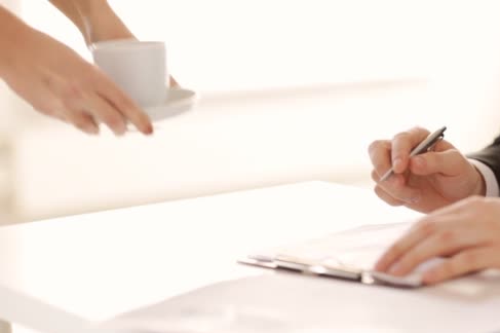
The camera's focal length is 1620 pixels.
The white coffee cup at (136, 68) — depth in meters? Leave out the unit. 1.95
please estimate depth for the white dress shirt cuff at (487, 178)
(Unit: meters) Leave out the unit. 2.26
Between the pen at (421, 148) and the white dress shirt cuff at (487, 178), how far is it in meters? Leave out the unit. 0.18
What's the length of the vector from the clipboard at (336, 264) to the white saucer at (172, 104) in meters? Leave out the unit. 0.32
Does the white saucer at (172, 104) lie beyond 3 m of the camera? no
